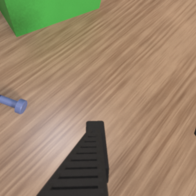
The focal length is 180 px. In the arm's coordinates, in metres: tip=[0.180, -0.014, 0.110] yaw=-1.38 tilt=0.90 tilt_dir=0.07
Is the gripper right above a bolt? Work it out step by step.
Bolt: at (2, 99)
Where the gripper would land if lowered straight down: (114, 145)
Offset right in the picture: about -0.087 m
Offset up in the picture: about 0.032 m
Picture right, in the arm's axes = (cos(yaw), sin(yaw)) = (cos(-1.38), sin(-1.38)) = (0.190, -0.982)
Picture up, in the arm's axes = (-sin(yaw), cos(yaw)) = (0.982, 0.190)
Move = offset right * picture right + offset up * picture up = -0.087 * (0.190, -0.982) + 0.032 * (0.982, 0.190) = (0.015, 0.092) m
Goal = tip + move = (0.180, -0.014) + (0.015, 0.092) = (0.195, 0.078) m
Length of the move = sqrt(0.015^2 + 0.092^2) = 0.093 m
Lined up (within 0.02 m)? 0.093 >= 0.02, so no
